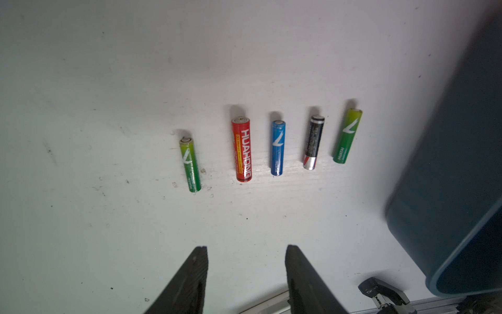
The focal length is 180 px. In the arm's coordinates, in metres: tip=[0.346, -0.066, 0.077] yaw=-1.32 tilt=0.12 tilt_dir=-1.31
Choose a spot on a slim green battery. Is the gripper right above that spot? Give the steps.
Slim green battery: pixel (353, 117)
Spot straight below the gripper: (239, 178)
Offset right in the picture: about 0.088 m
Offset up in the picture: about 0.052 m
Picture right, in the arm's axes = (cos(yaw), sin(yaw)) = (cos(-1.32), sin(-1.32)) = (0.248, -0.969)
Picture up, in the arm's axes = (-sin(yaw), cos(yaw)) = (0.969, 0.248)
Move = offset right * picture right + offset up * picture up = 0.088 * (0.248, -0.969) + 0.052 * (0.969, 0.248) = (0.072, -0.072) m
Target = tip + move = (0.346, -0.066) + (0.072, -0.072) = (0.418, -0.138) m
Distance to move = sqrt(0.072^2 + (-0.072)^2) = 0.102 m
Lined up (within 0.02 m)? 0.102 >= 0.02, so no
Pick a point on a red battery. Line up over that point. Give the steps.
Red battery: pixel (239, 122)
Spot straight below the gripper: (239, 178)
Offset right in the picture: about 0.001 m
Offset up in the picture: about 0.051 m
Picture right, in the arm's axes = (cos(yaw), sin(yaw)) = (cos(-1.32), sin(-1.32)) = (0.248, -0.969)
Picture up, in the arm's axes = (-sin(yaw), cos(yaw)) = (0.969, 0.248)
Move = offset right * picture right + offset up * picture up = 0.001 * (0.248, -0.969) + 0.051 * (0.969, 0.248) = (0.050, 0.012) m
Target = tip + move = (0.346, -0.066) + (0.050, 0.012) = (0.396, -0.054) m
Distance to move = sqrt(0.050^2 + 0.012^2) = 0.051 m
Lined up before moving (within 0.02 m)? 0.051 >= 0.02, so no
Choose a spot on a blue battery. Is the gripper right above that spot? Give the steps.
Blue battery: pixel (278, 124)
Spot straight below the gripper: (239, 178)
Offset right in the picture: about 0.029 m
Offset up in the picture: about 0.048 m
Picture right, in the arm's axes = (cos(yaw), sin(yaw)) = (cos(-1.32), sin(-1.32)) = (0.248, -0.969)
Picture up, in the arm's axes = (-sin(yaw), cos(yaw)) = (0.969, 0.248)
Move = offset right * picture right + offset up * picture up = 0.029 * (0.248, -0.969) + 0.048 * (0.969, 0.248) = (0.054, -0.016) m
Target = tip + move = (0.346, -0.066) + (0.054, -0.016) = (0.400, -0.082) m
Distance to move = sqrt(0.054^2 + (-0.016)^2) = 0.056 m
Lined up (within 0.02 m)? 0.056 >= 0.02, so no
